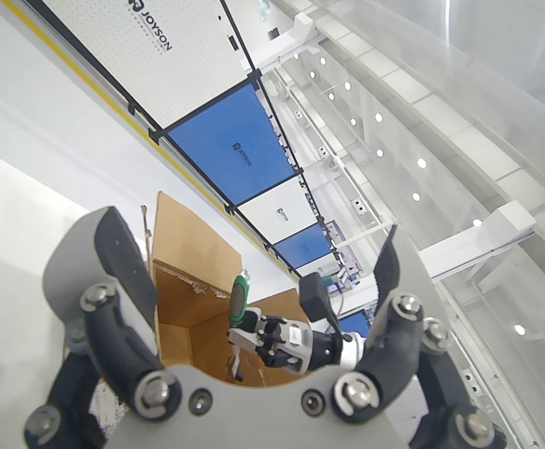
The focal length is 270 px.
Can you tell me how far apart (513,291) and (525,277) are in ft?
1.742

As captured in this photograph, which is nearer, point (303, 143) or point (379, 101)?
point (379, 101)

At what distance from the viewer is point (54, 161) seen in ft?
4.099

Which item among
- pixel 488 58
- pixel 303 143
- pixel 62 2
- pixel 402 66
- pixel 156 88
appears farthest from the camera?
pixel 303 143

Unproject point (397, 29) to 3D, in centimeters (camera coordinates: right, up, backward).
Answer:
(249.8, 390.0, -515.0)

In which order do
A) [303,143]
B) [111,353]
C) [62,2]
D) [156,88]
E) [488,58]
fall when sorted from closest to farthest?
[111,353] < [62,2] < [156,88] < [488,58] < [303,143]

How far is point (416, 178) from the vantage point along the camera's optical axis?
20.024 feet

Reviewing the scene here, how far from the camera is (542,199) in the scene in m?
4.150

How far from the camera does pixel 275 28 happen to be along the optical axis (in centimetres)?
694.1

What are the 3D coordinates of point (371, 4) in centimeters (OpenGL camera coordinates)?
(208.2, 461.6, -532.8)

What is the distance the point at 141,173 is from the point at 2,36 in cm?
108.7

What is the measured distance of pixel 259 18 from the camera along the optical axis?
22.922 ft

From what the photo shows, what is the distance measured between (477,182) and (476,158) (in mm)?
538

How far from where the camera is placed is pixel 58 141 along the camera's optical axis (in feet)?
4.366

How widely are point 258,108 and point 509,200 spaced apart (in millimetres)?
4411

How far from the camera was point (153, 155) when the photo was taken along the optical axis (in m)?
2.302

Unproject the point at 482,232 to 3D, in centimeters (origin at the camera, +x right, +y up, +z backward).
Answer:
(347.3, -14.2, -450.1)

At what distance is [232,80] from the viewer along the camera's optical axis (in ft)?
7.494

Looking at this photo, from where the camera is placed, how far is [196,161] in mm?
2874

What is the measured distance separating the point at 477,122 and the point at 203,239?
5947mm

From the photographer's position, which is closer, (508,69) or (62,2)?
(62,2)

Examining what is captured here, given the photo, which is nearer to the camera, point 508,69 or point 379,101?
point 508,69

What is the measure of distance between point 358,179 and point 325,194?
101.7cm
